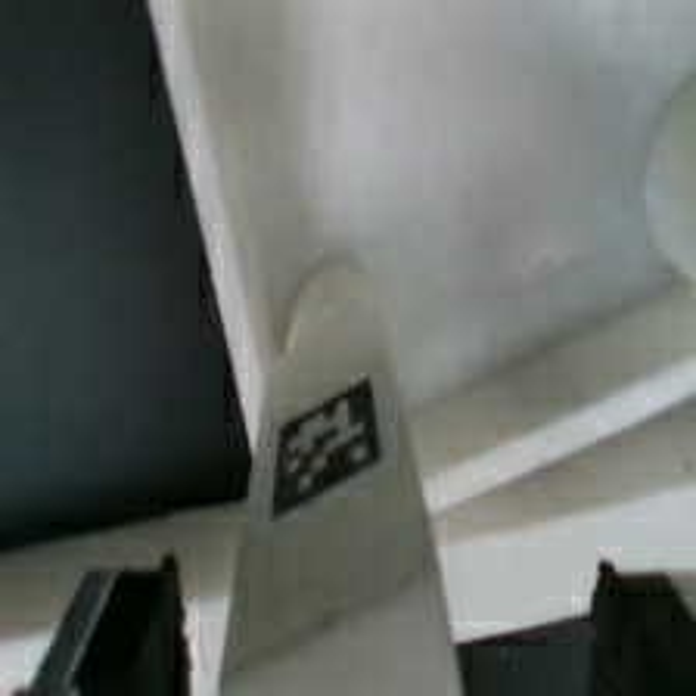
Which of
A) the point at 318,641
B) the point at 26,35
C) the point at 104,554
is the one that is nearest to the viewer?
the point at 318,641

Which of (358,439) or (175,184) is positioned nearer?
(358,439)

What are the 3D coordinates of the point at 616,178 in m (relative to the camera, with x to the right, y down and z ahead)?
(0.080, -0.028, 0.150)

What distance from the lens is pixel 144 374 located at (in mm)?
155

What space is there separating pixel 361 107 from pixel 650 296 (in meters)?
0.10

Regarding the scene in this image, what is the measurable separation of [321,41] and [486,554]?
9.4 cm

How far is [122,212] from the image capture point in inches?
5.69

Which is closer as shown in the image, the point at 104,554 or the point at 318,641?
the point at 318,641

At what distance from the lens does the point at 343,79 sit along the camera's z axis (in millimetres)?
139

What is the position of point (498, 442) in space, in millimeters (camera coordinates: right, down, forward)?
(41, 16, 140)

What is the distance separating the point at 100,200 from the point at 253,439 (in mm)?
62

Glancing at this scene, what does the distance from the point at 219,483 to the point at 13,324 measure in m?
0.07

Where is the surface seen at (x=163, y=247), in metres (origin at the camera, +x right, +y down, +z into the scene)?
(-0.057, -0.016, 0.147)

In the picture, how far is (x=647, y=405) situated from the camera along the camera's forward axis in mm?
140

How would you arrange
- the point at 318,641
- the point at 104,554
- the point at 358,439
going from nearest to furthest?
the point at 318,641 → the point at 358,439 → the point at 104,554

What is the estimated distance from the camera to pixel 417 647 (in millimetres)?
66

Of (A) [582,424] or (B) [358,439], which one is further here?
(A) [582,424]

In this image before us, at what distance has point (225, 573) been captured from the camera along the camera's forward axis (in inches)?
5.78

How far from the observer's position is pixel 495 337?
157 mm

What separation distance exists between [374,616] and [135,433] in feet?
0.39

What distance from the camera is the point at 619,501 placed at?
142 millimetres

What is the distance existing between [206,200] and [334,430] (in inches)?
1.91

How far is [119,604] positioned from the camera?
0.07 metres
